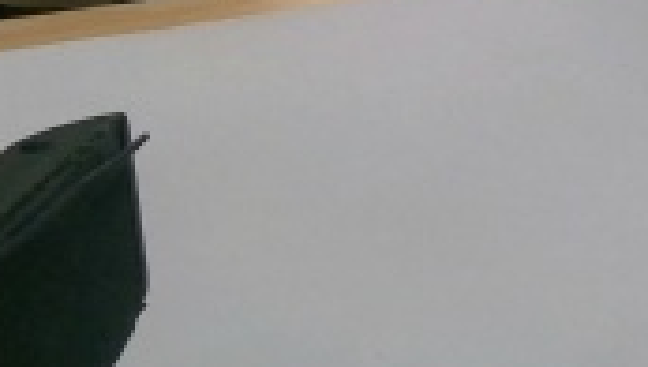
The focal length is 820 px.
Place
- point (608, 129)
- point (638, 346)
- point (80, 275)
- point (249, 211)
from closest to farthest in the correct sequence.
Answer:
point (80, 275)
point (638, 346)
point (249, 211)
point (608, 129)

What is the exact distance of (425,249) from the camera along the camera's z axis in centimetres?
27.5

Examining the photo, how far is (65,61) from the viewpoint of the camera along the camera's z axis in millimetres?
401

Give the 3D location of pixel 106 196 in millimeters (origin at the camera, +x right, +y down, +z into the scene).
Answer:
(-21, 1, 86)

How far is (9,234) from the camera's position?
73 mm

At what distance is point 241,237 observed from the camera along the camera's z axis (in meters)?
0.284

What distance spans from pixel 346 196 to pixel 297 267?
4.3cm

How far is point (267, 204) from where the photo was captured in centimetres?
30.0

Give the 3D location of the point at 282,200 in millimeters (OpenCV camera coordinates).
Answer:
(-14, 5, 301)

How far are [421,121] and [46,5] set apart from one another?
1.753 m

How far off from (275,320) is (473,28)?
9.44 inches

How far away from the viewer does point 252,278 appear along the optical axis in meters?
0.267

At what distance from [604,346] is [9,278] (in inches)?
7.81

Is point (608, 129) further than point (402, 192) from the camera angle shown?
Yes

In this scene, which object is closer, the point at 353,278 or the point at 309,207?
the point at 353,278

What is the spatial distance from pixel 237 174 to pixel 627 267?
14.6 cm

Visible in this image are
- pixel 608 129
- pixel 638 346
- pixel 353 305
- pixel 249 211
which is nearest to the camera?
pixel 638 346

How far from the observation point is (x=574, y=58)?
39.7 centimetres

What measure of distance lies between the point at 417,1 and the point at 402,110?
0.433 ft

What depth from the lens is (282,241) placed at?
28.2 centimetres

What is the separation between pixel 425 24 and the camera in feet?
1.429

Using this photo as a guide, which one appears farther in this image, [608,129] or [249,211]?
[608,129]

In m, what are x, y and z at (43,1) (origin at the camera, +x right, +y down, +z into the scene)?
(-0.627, -0.416, 1.909)
